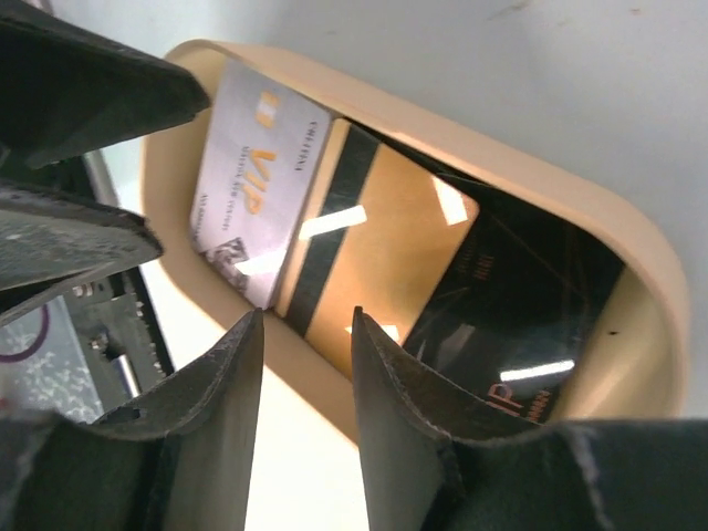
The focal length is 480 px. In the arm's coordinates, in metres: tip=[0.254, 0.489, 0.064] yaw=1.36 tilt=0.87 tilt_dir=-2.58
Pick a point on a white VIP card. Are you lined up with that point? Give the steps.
White VIP card: pixel (267, 137)
Where the gripper would land if lowered straight down: (346, 300)
Error right in the picture ~ -0.032 m
Error up in the picture ~ 0.054 m
Picture right, in the arm's axes = (cos(yaw), sin(yaw)) = (cos(1.36), sin(1.36)) = (0.209, 0.978)
Picture up, in the arm's axes = (-sin(yaw), cos(yaw)) = (-0.978, 0.209)
Move = error right * picture right + error up * picture up = -0.032 * (0.209, 0.978) + 0.054 * (-0.978, 0.209) = (-0.059, -0.020) m
Target = tip + move = (0.254, 0.489) + (-0.059, -0.020) = (0.195, 0.469) m
Length of the move = sqrt((-0.059)**2 + (-0.020)**2) = 0.062 m
Lined up (within 0.02 m)? 0.062 >= 0.02, so no
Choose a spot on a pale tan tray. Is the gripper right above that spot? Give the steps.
Pale tan tray: pixel (628, 381)
Where the gripper would land if lowered straight down: (346, 300)
Error right in the picture ~ 0.084 m
Error up in the picture ~ -0.006 m
Picture right, in the arm's axes = (cos(yaw), sin(yaw)) = (cos(1.36), sin(1.36)) = (0.209, 0.978)
Picture up, in the arm's axes = (-sin(yaw), cos(yaw)) = (-0.978, 0.209)
Move = error right * picture right + error up * picture up = 0.084 * (0.209, 0.978) + (-0.006) * (-0.978, 0.209) = (0.023, 0.081) m
Target = tip + move = (0.254, 0.489) + (0.023, 0.081) = (0.277, 0.570) m
Length of the move = sqrt(0.023**2 + 0.081**2) = 0.084 m
Lined up (within 0.02 m)? 0.084 >= 0.02, so no
